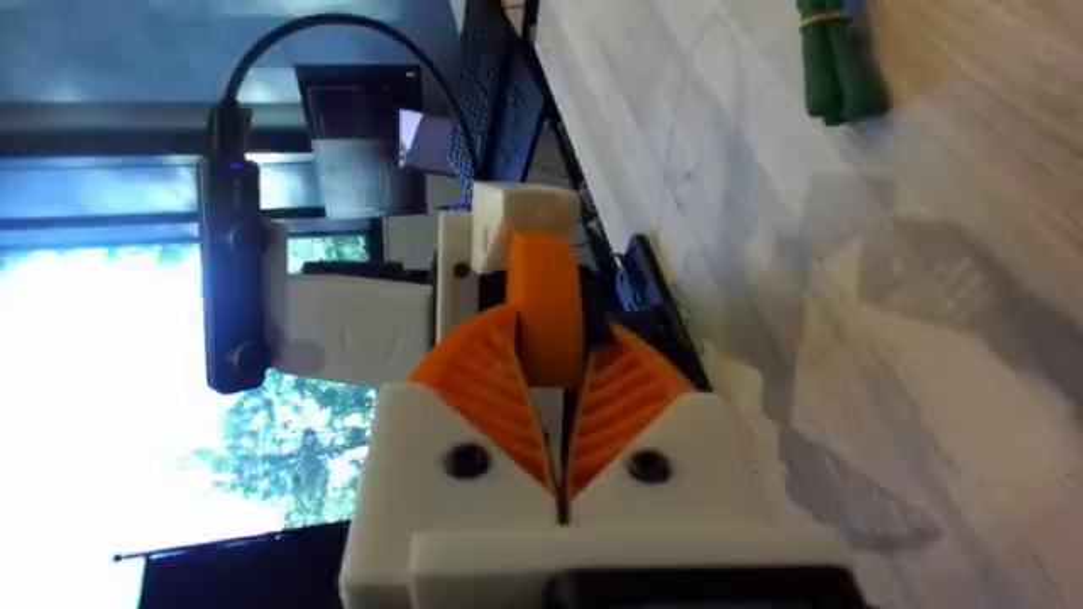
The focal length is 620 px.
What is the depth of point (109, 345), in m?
3.265
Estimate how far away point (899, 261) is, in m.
0.270
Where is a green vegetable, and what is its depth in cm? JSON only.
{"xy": [841, 68], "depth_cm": 27.2}
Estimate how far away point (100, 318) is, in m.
3.303
